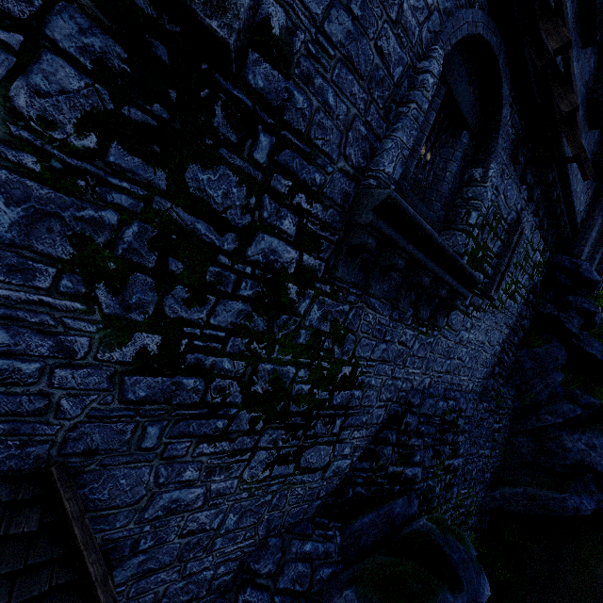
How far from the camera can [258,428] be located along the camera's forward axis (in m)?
4.55

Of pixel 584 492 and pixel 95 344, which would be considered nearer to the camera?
pixel 95 344

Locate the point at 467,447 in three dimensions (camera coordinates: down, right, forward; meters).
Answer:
(5.07, 5.80, 10.51)

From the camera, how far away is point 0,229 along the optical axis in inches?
89.1

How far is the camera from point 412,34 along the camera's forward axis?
4215 millimetres

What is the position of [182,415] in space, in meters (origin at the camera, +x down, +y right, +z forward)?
(1.38, -1.45, 3.68)

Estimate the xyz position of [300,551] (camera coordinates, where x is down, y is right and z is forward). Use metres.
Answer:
(4.66, -0.03, 5.62)

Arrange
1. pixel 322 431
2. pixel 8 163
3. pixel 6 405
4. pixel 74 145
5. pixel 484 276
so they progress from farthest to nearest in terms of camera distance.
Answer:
pixel 484 276 > pixel 322 431 > pixel 6 405 > pixel 74 145 > pixel 8 163

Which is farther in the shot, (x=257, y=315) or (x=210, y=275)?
(x=257, y=315)

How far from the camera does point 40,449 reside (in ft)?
9.33

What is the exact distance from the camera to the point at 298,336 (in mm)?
4520

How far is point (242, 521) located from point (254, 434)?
166 centimetres

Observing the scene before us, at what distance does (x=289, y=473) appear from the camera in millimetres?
5359

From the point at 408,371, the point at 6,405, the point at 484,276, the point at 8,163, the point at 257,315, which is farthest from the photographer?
the point at 484,276

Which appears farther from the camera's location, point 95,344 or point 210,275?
point 210,275

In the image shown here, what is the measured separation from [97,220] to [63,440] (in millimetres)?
2152

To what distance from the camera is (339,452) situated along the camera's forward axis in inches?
245

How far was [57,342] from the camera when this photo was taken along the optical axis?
8.80ft

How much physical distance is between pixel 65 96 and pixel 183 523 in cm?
499

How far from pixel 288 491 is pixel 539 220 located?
10910mm

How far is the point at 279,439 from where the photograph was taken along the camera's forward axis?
4.92 meters

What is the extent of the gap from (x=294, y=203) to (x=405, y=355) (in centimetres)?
456

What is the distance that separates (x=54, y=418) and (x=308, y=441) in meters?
3.84
